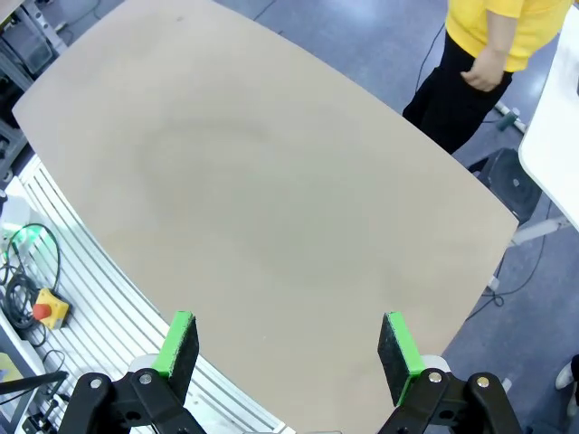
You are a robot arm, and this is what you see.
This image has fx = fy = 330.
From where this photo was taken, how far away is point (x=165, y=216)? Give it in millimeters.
Maybe 580 millimeters.
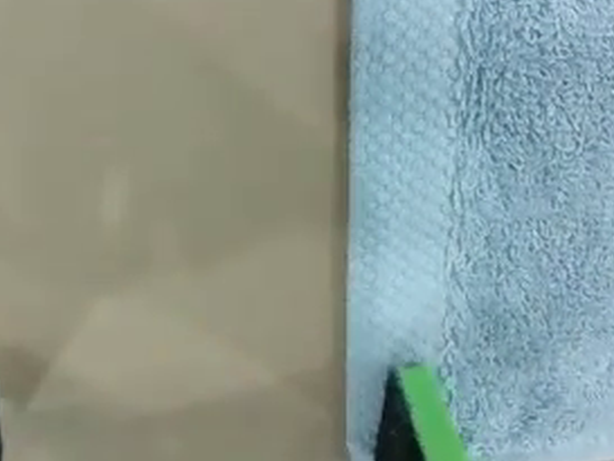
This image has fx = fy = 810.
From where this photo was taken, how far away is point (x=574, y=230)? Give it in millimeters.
Maybe 150 millimeters.
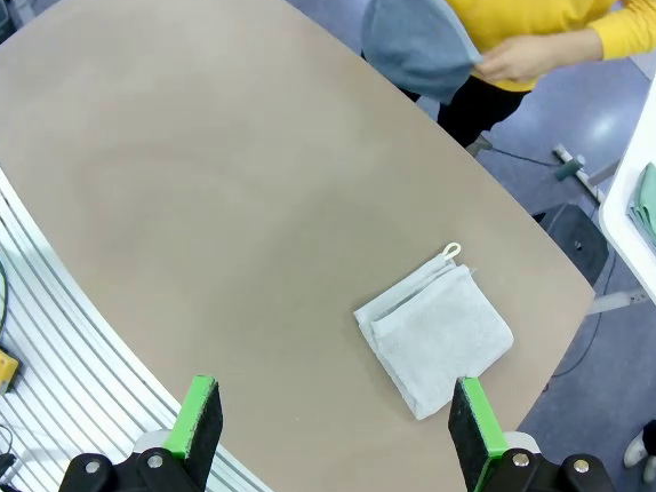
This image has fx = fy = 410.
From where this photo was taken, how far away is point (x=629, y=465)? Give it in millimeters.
Maybe 1416 millimeters.
